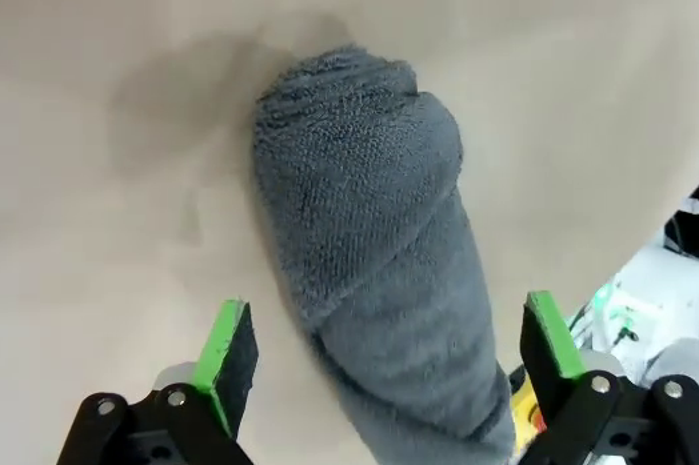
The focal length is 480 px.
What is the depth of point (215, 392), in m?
0.104
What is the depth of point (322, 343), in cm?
18.4
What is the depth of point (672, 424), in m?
0.080
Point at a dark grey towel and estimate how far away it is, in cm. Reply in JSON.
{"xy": [356, 149], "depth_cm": 14.6}
